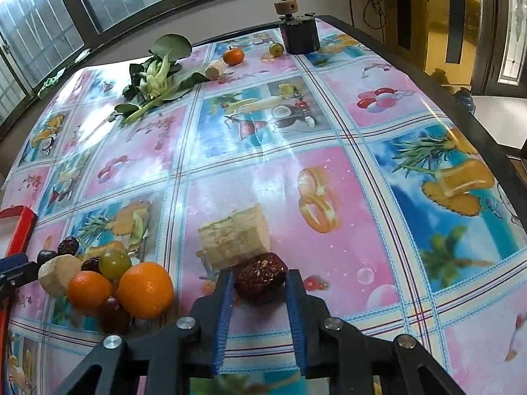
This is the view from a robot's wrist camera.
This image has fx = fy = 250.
Measured along its longest side, the cut pale chunk is about 3.9 cm.
Measured from the camera, the wrinkled red date is 12.2 cm away.
The Euclidean distance from the frame held bare patterned worktop seen at x=440, y=213 to the cut pale chunk seen at x=234, y=238 measures 13.1 cm.
The distance between the lens and the green grape is 14.6 cm.
Edge to edge, the cut pale chunk spans 2.7 cm.
